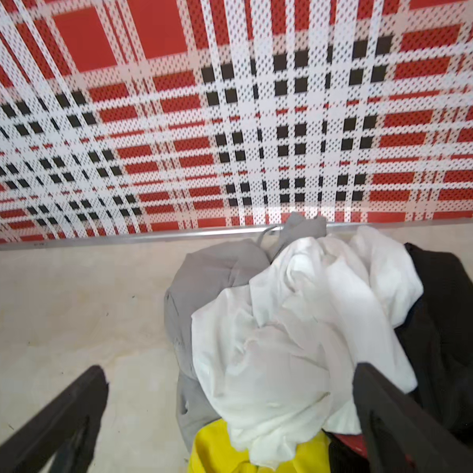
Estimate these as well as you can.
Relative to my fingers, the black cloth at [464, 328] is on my right.
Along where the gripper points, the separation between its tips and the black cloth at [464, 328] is 0.08 m.
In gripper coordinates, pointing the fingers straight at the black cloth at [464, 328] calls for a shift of 0.18 m to the right and 0.06 m down.
